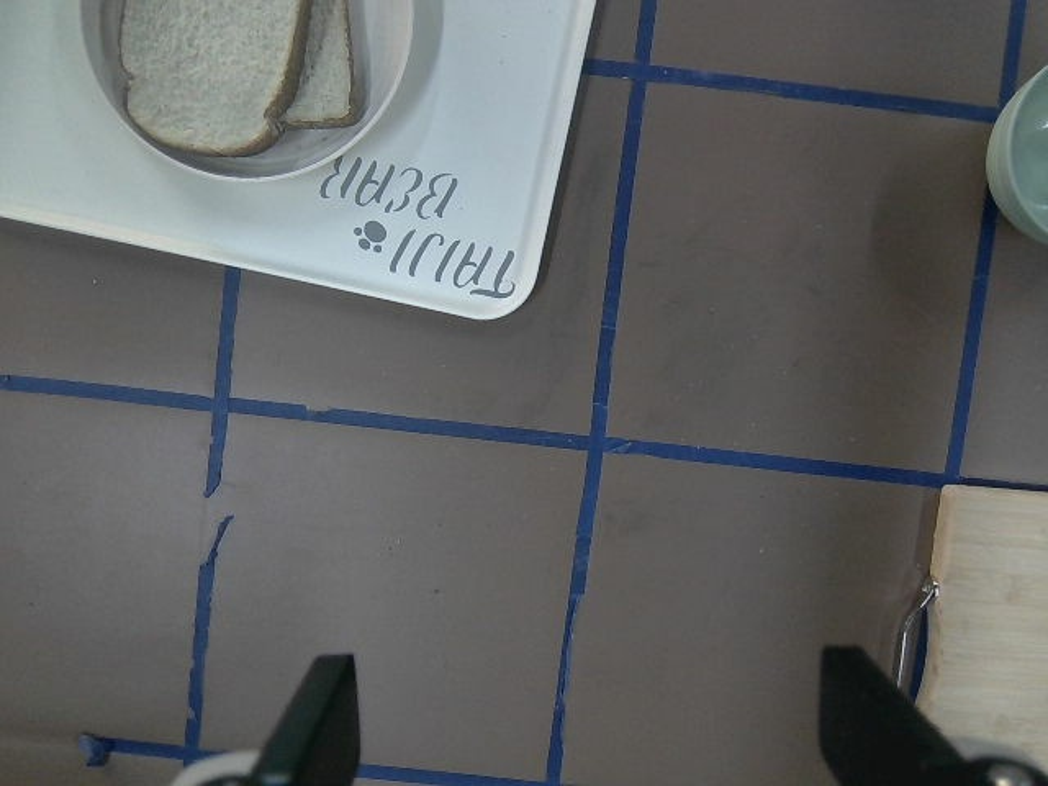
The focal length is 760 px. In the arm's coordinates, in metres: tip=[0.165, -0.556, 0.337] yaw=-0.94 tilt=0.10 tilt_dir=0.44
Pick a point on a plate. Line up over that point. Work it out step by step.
Plate: pixel (329, 143)
Going straight down, the gripper lands at: (538, 474)
Gap right in the image ~ -0.128 m
Gap up in the image ~ 0.215 m
Image right, in the arm's axes = (cos(yaw), sin(yaw)) = (cos(-0.94), sin(-0.94)) = (0.590, -0.808)
Image up, in the arm's axes = (-sin(yaw), cos(yaw)) = (0.808, 0.590)
Move = gap right * image right + gap up * image up = -0.128 * (0.590, -0.808) + 0.215 * (0.808, 0.590) = (0.098, 0.230) m
New position = tip + move = (0.165, -0.556) + (0.098, 0.230) = (0.263, -0.326) m
Length of the move = sqrt(0.098**2 + 0.230**2) = 0.250 m
Already lined up (within 0.02 m)? 0.250 >= 0.02, so no
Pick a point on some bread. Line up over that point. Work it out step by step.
Bread: pixel (213, 66)
Going straight down, the gripper lands at: (538, 474)
Gap right in the image ~ -0.186 m
Gap up in the image ~ 0.249 m
Image right, in the arm's axes = (cos(yaw), sin(yaw)) = (cos(-0.94), sin(-0.94)) = (0.590, -0.808)
Image up, in the arm's axes = (-sin(yaw), cos(yaw)) = (0.808, 0.590)
Move = gap right * image right + gap up * image up = -0.186 * (0.590, -0.808) + 0.249 * (0.808, 0.590) = (0.091, 0.297) m
New position = tip + move = (0.165, -0.556) + (0.091, 0.297) = (0.256, -0.259) m
Length of the move = sqrt(0.091**2 + 0.297**2) = 0.311 m
Already lined up (within 0.02 m)? 0.311 >= 0.02, so no
